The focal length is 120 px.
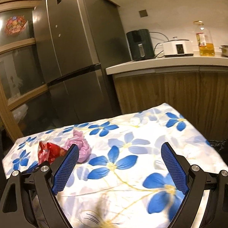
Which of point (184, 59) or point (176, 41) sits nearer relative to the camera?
point (184, 59)

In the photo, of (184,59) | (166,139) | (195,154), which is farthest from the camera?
(184,59)

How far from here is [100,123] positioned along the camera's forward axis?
40.9 cm

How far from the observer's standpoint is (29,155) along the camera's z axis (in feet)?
0.983

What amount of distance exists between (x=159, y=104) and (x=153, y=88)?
0.120m

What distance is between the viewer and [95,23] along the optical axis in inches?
26.18

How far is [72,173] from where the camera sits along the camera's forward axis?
211mm

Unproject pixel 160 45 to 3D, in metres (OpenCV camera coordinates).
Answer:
(0.426, -0.641, 0.889)

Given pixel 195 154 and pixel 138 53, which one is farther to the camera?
pixel 138 53

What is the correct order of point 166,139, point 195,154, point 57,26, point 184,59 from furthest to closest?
point 57,26, point 184,59, point 166,139, point 195,154

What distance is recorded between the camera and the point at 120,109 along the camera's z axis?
97.1 cm

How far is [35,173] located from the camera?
2.52 inches

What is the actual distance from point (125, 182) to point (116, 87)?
0.769 m

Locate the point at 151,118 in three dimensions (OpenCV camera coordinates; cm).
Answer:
(12.1, 1.6, 36.5)

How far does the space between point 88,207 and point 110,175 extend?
7.5 centimetres

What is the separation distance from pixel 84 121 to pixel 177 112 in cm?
83.2

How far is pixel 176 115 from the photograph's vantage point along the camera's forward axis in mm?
333

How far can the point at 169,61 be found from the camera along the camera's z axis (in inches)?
23.14

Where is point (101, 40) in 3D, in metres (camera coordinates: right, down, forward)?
(-0.098, -0.563, 0.753)

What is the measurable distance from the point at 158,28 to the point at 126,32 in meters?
0.371

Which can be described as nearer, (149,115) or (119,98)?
(149,115)

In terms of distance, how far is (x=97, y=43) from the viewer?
2.359 feet

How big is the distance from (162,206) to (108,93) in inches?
31.06
